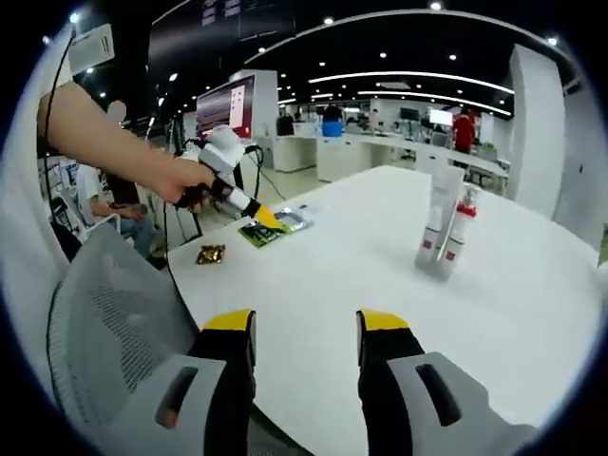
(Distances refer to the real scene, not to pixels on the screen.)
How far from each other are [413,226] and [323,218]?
0.768 ft

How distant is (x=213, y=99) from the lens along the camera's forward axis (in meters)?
0.589

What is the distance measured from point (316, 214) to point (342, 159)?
247.4 cm

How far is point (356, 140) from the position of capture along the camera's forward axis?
2.565m

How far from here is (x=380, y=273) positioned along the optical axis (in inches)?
12.73

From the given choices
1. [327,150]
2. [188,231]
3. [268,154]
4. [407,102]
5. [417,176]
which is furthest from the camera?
[407,102]

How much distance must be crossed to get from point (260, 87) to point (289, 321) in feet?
16.371

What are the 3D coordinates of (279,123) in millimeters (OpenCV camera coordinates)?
(-494, -1907, 3465)

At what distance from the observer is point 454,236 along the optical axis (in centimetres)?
25.3

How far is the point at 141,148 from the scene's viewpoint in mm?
211

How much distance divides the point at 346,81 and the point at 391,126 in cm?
186.8

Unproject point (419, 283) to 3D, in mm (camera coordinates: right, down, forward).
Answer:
(191, 100, 289)

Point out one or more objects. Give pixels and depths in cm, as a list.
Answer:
- small gold wrapper (210, 254): 38.8 cm

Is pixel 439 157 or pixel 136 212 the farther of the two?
pixel 439 157

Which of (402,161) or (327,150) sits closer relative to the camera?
(327,150)

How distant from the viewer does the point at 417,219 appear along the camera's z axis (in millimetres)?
484

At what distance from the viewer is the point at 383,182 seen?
2.535ft

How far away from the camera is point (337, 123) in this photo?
9.416 ft
